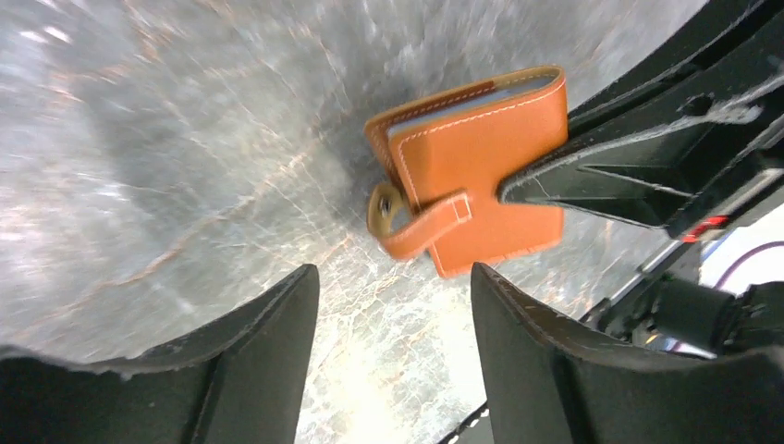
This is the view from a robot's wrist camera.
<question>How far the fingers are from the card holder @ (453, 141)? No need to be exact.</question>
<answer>Roughly 6cm</answer>
